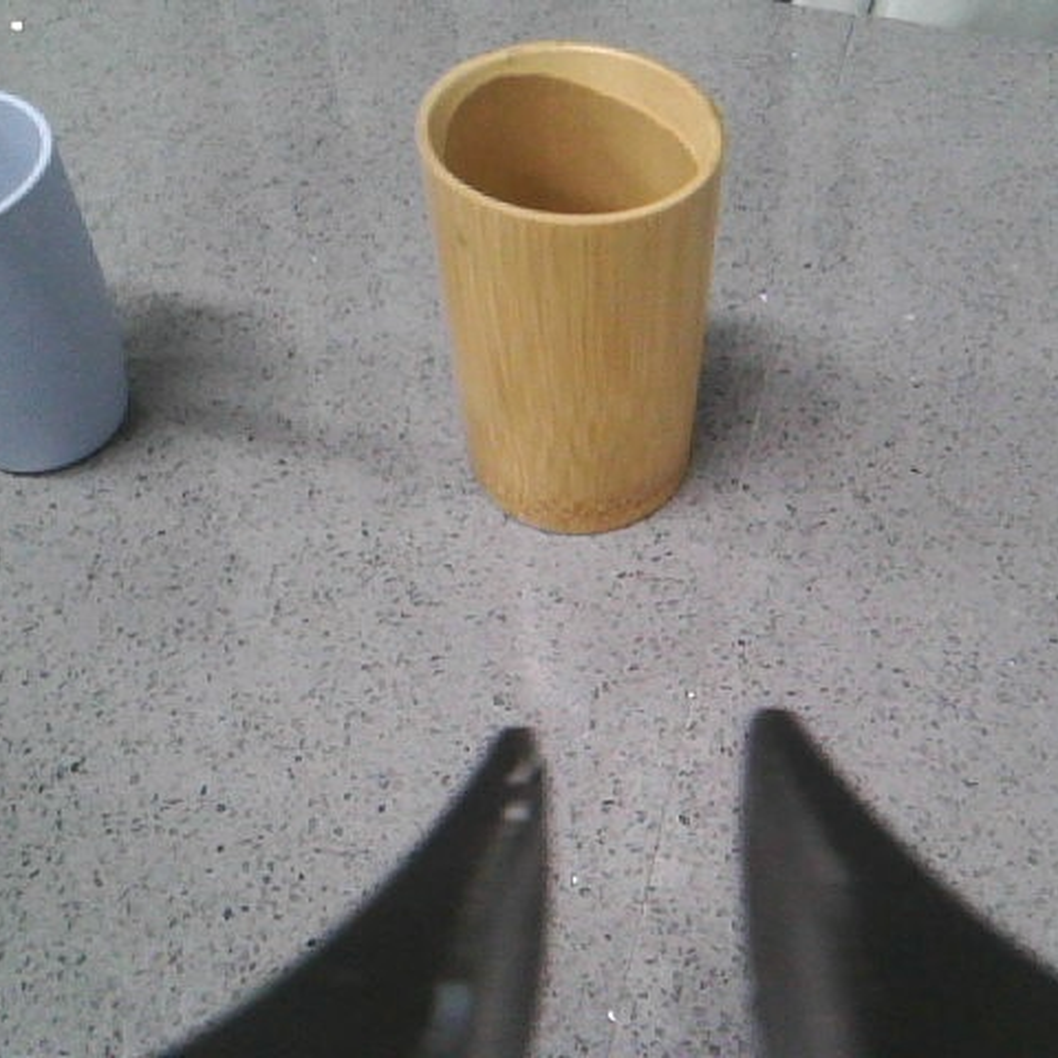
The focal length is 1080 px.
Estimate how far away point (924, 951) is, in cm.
7.1
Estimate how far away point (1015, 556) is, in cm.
36.6
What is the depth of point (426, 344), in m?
0.417
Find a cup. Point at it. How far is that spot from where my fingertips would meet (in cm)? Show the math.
Where the fingertips would meet: at (664, 801), depth ≈ 11.7 cm
Cup: at (571, 155), depth ≈ 33.1 cm
Forward = object depth − fingertip depth = 33.1 − 11.7 = 21.4 cm
Right of the fingertips ≈ -2.3 cm
Down from the fingertips ≈ -13.8 cm
Total distance = √(forward² + right² + down²) = √(21.4² + (-2.3)² + (-13.8)²) = 25.6 cm
